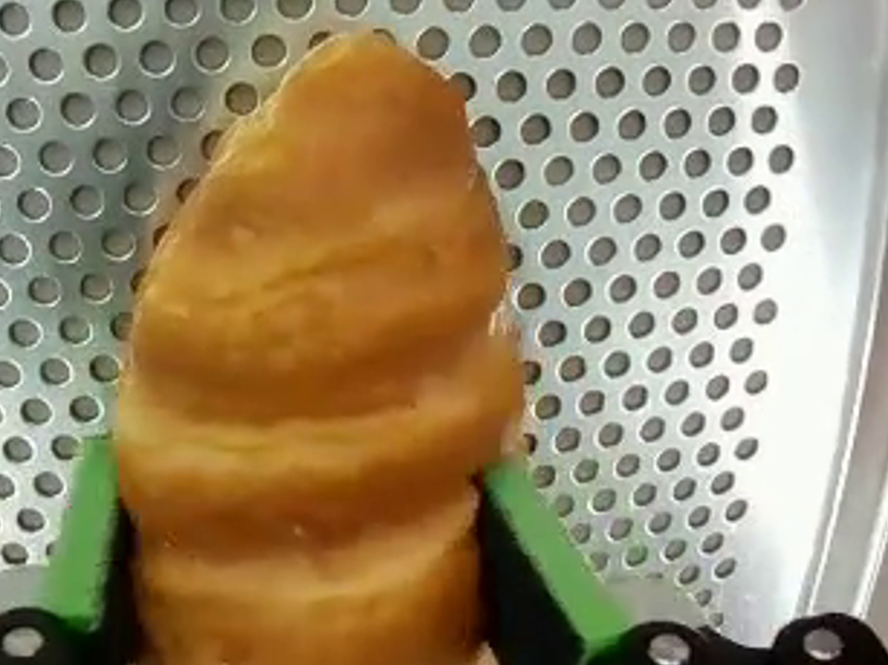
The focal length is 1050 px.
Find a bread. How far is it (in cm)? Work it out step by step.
Position in the image: (319, 394)
Opposite edges: (116, 431), (497, 452)
Size in pixels = √((497 - 116)² + (452 - 431)²) = 382 px
Real size ≈ 4.7 cm
Depth = focal length × real size / size in pixels = 1050 × 4.7 / 382 = 12.9 cm
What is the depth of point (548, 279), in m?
0.17
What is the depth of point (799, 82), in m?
0.16
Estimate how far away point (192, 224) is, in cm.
12.5
